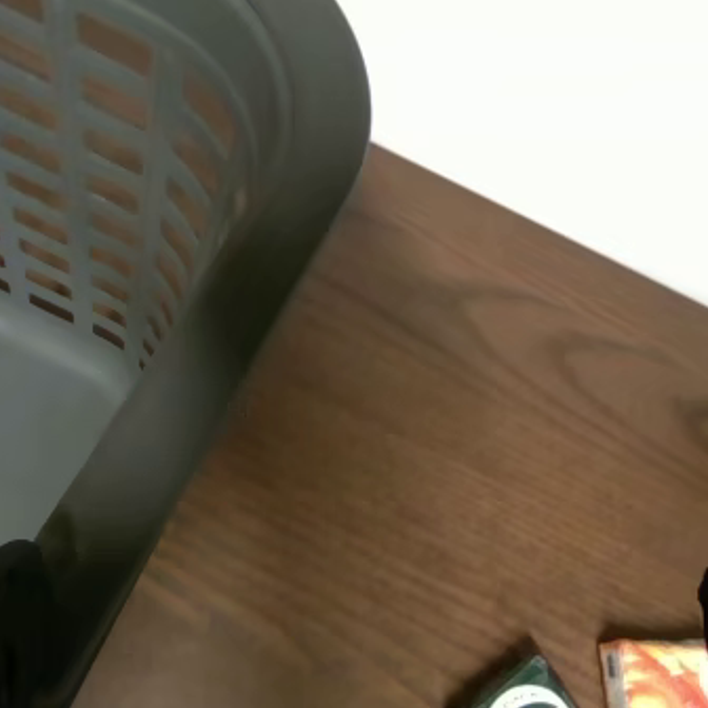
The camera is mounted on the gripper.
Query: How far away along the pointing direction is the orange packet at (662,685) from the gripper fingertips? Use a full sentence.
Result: Looking down the gripper's axis, the fingertips are behind the orange packet at (662,685) by 18.7 cm.
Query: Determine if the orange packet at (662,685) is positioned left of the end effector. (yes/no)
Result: no
